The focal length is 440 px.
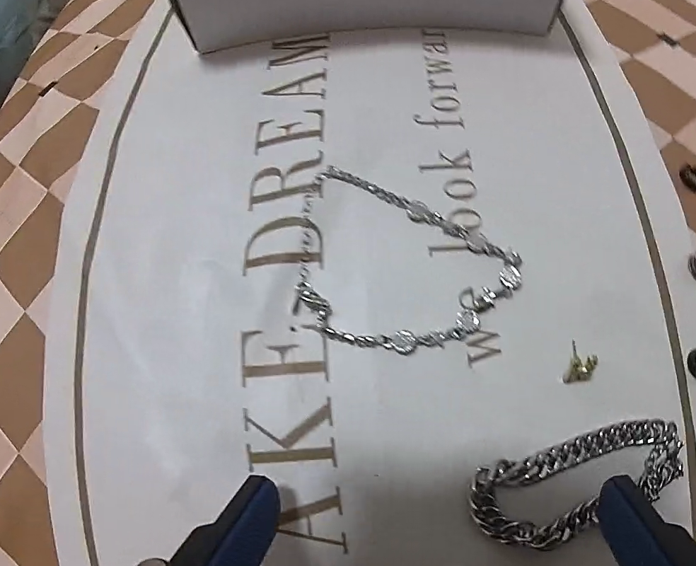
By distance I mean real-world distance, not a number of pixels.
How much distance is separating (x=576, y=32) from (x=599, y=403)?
0.197m

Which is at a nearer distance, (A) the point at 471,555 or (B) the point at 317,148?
(A) the point at 471,555

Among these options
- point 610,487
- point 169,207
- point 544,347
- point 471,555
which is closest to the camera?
point 610,487

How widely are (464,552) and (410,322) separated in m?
0.075

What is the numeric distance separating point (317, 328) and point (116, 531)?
10.6 centimetres

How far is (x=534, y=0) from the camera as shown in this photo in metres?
0.165

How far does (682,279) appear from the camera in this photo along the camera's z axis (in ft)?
0.437

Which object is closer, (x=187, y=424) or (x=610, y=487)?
(x=610, y=487)

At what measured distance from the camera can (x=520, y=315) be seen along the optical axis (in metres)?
0.135

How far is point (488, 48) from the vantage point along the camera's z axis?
0.182 meters

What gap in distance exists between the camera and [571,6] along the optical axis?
0.645ft

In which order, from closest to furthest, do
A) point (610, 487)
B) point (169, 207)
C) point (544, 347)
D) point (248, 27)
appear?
point (610, 487) → point (544, 347) → point (169, 207) → point (248, 27)

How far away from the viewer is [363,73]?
0.179m

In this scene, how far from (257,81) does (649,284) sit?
0.613 ft

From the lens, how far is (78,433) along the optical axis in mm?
137

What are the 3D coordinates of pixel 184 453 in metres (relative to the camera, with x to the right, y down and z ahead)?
(-0.057, 0.053, 0.130)

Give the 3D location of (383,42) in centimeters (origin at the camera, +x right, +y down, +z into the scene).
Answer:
(1.1, -11.7, 18.7)

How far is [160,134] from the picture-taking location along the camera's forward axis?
180mm

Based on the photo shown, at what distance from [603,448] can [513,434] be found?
0.106ft

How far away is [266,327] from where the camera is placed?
0.142 m

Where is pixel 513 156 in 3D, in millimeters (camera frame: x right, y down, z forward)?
(62, -52, 157)

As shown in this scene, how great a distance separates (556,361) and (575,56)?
16.0 cm
